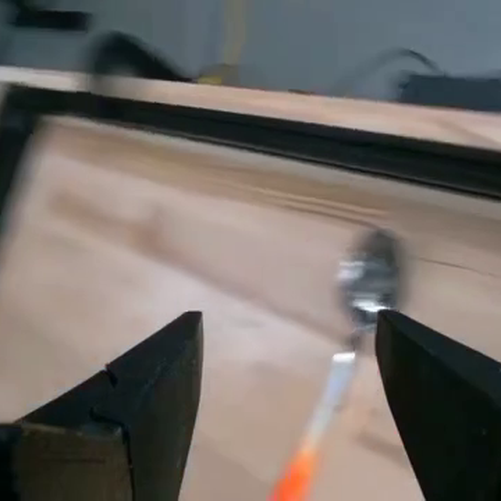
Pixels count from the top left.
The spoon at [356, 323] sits 15.3 centimetres from the gripper's fingertips.
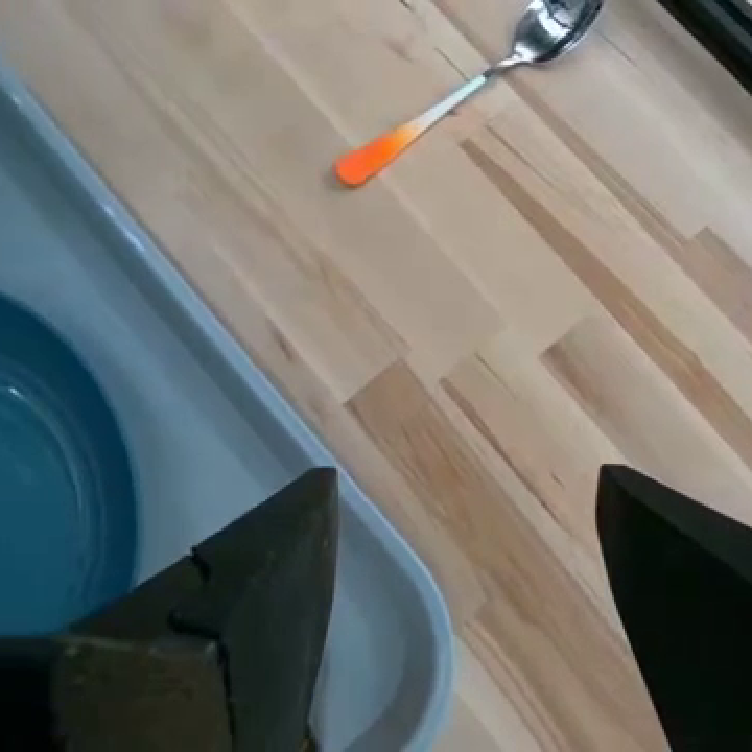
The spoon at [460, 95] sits 31.1 centimetres from the gripper's fingertips.
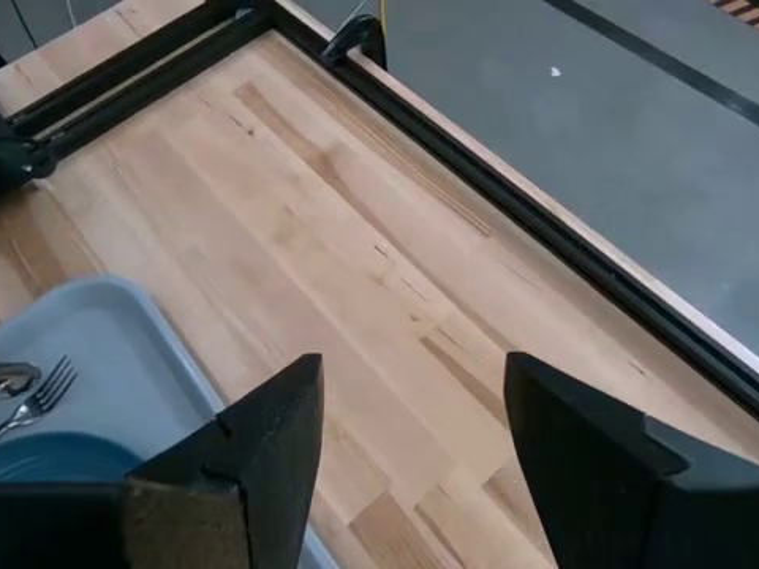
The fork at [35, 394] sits 43.7 centimetres from the gripper's fingertips.
